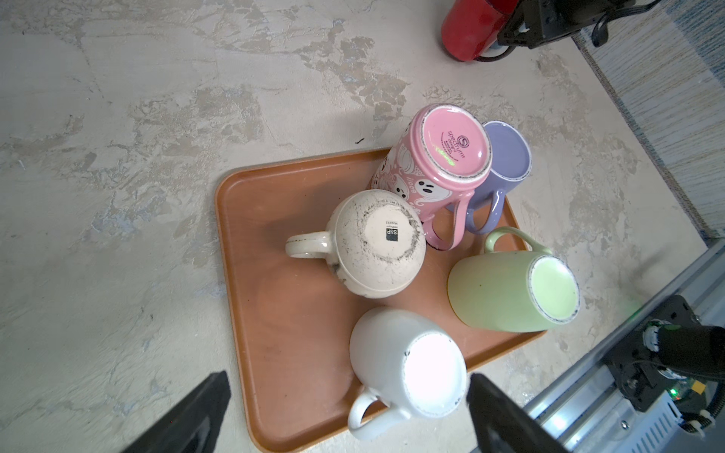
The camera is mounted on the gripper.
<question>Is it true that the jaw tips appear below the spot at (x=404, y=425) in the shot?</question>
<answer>No.</answer>
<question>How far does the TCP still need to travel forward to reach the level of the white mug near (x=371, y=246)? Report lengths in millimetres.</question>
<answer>122 millimetres.</answer>
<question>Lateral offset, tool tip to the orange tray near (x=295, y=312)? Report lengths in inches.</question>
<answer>Left: 2.1 inches.</answer>
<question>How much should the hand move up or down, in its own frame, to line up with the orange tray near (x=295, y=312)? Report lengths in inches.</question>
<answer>Down: 4.6 inches.</answer>
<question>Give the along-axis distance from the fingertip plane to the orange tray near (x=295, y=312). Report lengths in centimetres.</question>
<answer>14.0 centimetres.</answer>
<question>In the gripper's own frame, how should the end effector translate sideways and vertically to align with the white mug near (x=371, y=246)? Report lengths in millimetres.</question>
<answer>Right: 22 millimetres and down: 29 millimetres.</answer>
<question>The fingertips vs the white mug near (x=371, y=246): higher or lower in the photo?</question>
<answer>Lower.</answer>
